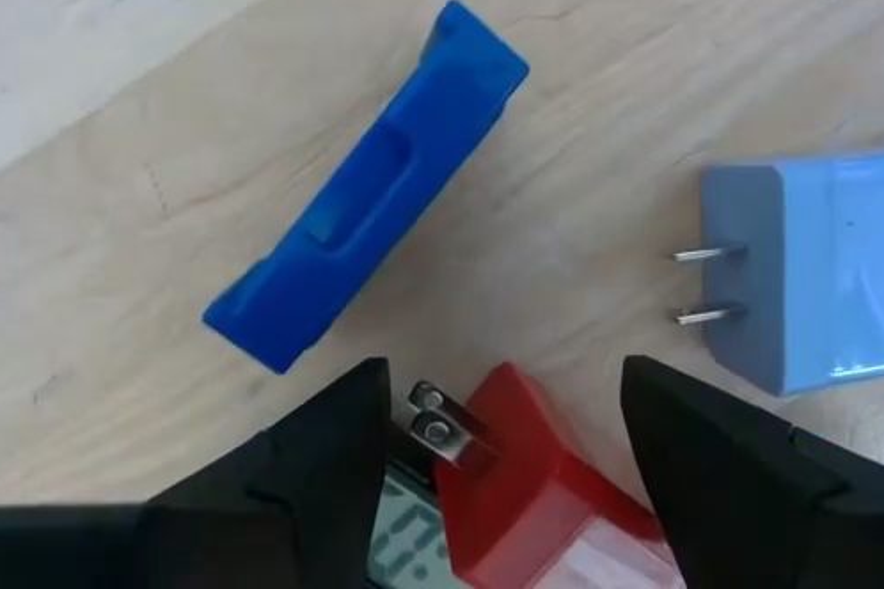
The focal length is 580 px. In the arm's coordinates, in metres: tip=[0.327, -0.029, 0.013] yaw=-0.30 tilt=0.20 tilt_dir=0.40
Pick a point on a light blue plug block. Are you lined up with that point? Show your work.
Light blue plug block: at (872, 270)
Where the gripper would land: (482, 341)
Gap right in the image ≈ 0.067 m
Gap up in the image ≈ 0.020 m
Image right, in the arm's axes = (cos(yaw), sin(yaw)) = (cos(-0.30), sin(-0.30)) = (0.955, -0.296)
Image up, in the arm's axes = (-sin(yaw), cos(yaw)) = (0.296, 0.955)
Move = gap right × image right + gap up × image up = 0.067 × (0.955, -0.296) + 0.020 × (0.296, 0.955) = (0.070, -0.001) m
Target = tip + move = (0.327, -0.029) + (0.070, -0.001) = (0.397, -0.030) m
Length of the move = √(0.070² + (-0.001)²) = 0.070 m
Lined up (within 0.02 m)? 0.070 ≥ 0.02, so no
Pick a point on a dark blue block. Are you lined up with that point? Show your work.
Dark blue block: at (366, 183)
Where the gripper would land: (482, 341)
Gap right in the image ≈ -0.024 m
Gap up in the image ≈ 0.037 m
Image right, in the arm's axes = (cos(yaw), sin(yaw)) = (cos(-0.30), sin(-0.30)) = (0.955, -0.296)
Image up, in the arm's axes = (-sin(yaw), cos(yaw)) = (0.296, 0.955)
Move = gap right × image right + gap up × image up = -0.024 × (0.955, -0.296) + 0.037 × (0.296, 0.955) = (-0.012, 0.042) m
Target = tip + move = (0.327, -0.029) + (-0.012, 0.042) = (0.315, 0.013) m
Length of the move = √((-0.012)² + 0.042²) = 0.044 m
Lined up (within 0.02 m)? 0.044 ≥ 0.02, so no
